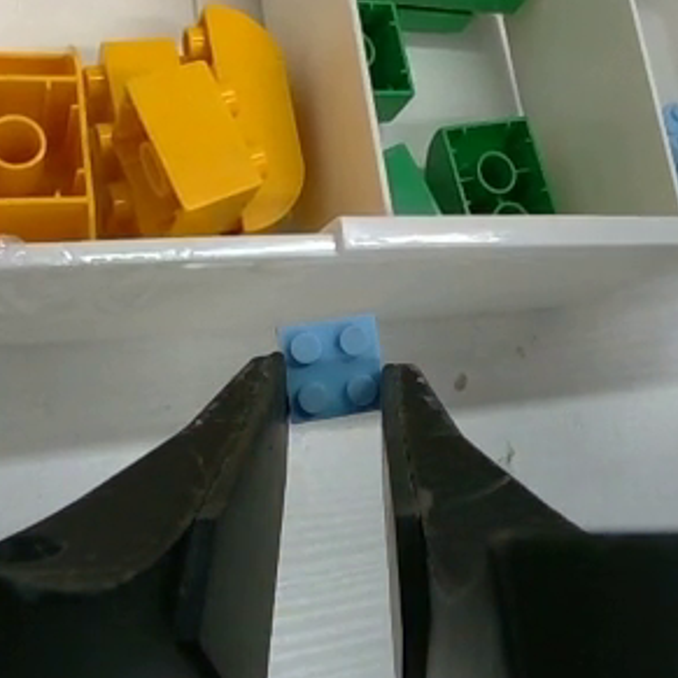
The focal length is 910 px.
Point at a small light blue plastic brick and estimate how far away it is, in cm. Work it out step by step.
Position in the image: (336, 362)
Opposite edges: (325, 322), (340, 415)
Span in pixels = sqrt((340 - 325)^2 + (415 - 322)^2) = 94 px
Actual span: about 1.6 cm
Depth = focal length * actual span / span in pixels = 910 * 1.6 / 94 = 15.5 cm
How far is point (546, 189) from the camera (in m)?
0.272
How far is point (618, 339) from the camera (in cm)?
30.5
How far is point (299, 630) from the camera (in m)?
0.239
